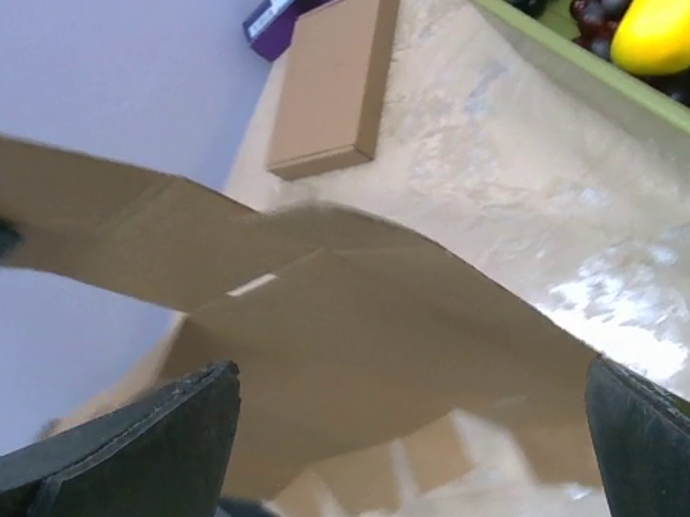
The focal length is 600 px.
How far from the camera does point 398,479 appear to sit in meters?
0.476

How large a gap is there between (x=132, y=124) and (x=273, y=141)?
0.570ft

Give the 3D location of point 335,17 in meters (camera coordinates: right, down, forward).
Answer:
(-0.008, -0.266, 0.689)

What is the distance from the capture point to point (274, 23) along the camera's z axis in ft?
2.513

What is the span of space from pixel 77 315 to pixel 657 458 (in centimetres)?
73.5

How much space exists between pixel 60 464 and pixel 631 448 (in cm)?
9.9

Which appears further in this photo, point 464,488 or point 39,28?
point 39,28

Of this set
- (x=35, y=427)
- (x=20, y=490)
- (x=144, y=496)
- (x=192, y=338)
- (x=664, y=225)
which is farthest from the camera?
(x=35, y=427)

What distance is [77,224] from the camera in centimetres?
18.7

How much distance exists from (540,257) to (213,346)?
278mm

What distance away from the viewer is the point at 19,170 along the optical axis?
0.163m

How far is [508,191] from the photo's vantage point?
0.497 metres

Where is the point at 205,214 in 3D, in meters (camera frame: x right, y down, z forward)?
(-0.041, -0.013, 0.186)

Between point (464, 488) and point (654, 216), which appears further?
point (464, 488)

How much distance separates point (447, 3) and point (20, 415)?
0.652 metres

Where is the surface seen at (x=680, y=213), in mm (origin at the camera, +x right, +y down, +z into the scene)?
(231, -32, 394)

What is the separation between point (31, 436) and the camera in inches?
28.57

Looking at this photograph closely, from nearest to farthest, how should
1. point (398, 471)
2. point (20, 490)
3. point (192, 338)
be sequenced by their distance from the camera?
point (20, 490)
point (192, 338)
point (398, 471)

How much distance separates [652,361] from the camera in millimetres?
374

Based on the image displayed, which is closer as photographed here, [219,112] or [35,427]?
[35,427]

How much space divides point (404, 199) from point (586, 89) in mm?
218

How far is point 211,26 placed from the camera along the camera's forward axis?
782mm

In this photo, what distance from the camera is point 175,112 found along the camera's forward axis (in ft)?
2.523
